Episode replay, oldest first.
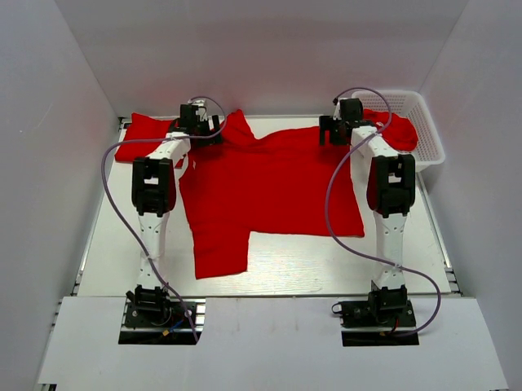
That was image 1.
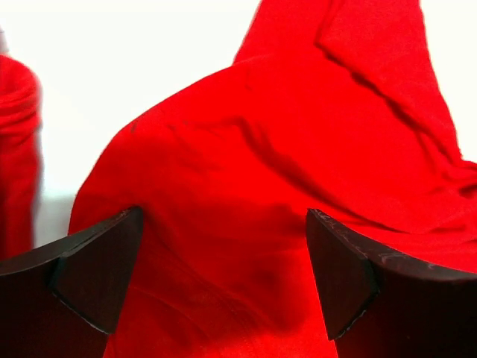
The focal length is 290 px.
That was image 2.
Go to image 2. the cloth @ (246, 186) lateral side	right
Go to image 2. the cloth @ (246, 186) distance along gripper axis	1.8 centimeters
